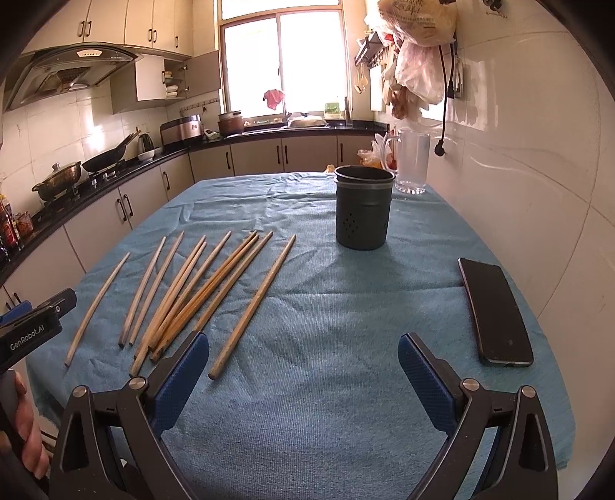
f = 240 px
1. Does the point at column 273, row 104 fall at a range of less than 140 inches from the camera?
yep
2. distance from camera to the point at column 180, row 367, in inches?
3.1 inches
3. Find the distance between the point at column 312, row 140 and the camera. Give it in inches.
54.6 inches
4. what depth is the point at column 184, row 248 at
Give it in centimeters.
34.4 centimeters
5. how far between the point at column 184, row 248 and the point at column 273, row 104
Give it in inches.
68.0 inches
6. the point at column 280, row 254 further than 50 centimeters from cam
nope
